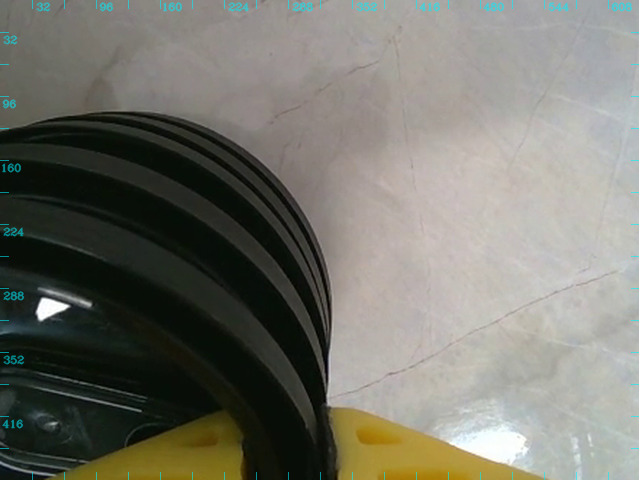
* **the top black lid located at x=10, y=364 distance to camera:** 9.4 cm.
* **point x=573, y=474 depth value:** 16.0 cm.
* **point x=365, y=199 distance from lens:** 14.3 cm.
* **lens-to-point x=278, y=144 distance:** 14.1 cm.
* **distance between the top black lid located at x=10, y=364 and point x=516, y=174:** 11.8 cm.
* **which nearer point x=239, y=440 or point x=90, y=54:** Point x=239, y=440.
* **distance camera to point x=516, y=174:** 14.2 cm.
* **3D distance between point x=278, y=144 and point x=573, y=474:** 11.9 cm.
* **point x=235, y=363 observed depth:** 6.9 cm.
